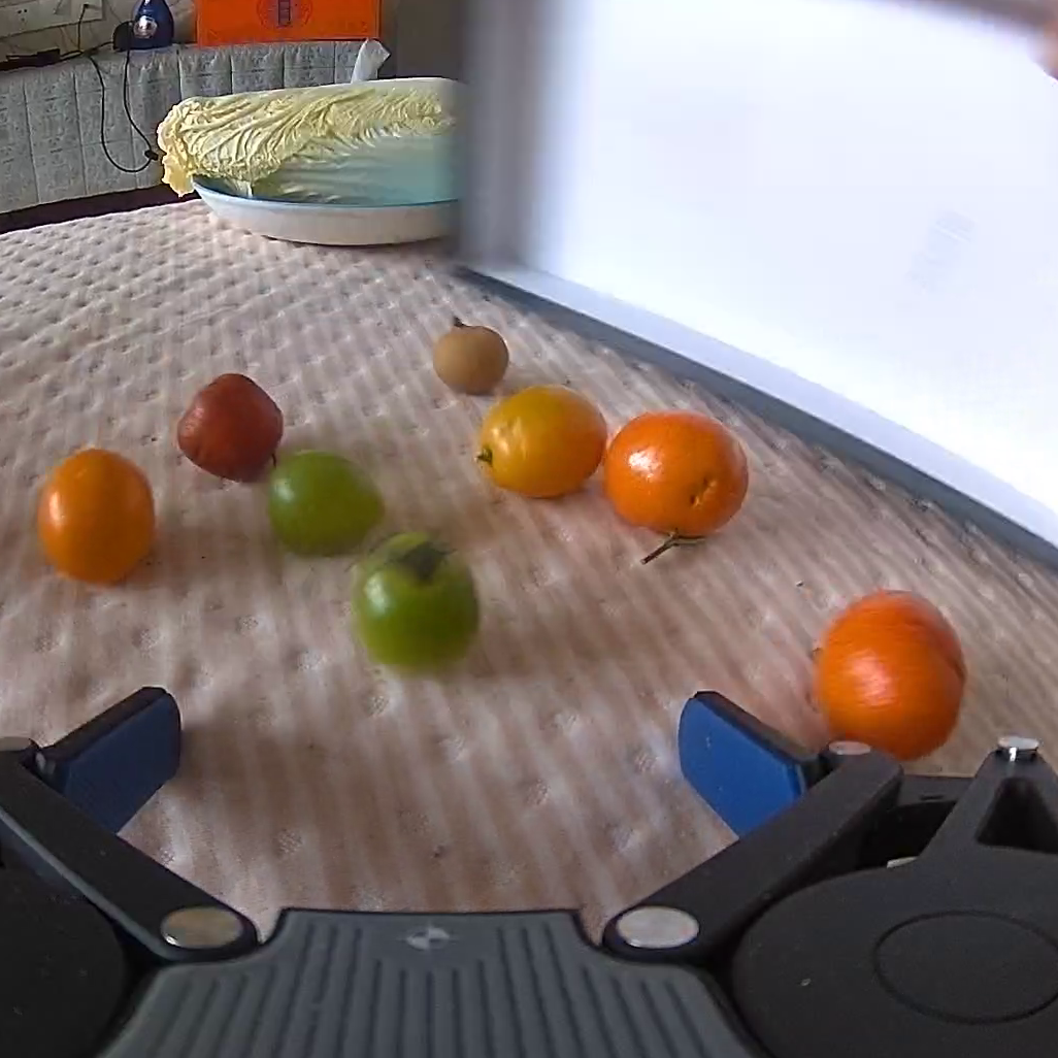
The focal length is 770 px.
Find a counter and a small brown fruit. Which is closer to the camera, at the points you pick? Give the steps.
Counter: pixel (22, 358), depth ≈ 24.0 cm
Small brown fruit: pixel (470, 358), depth ≈ 21.4 cm
Depths: 21.4 < 24.0
Closer to the camera: small brown fruit
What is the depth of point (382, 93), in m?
0.407
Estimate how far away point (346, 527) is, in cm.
16.0
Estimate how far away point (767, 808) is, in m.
0.097
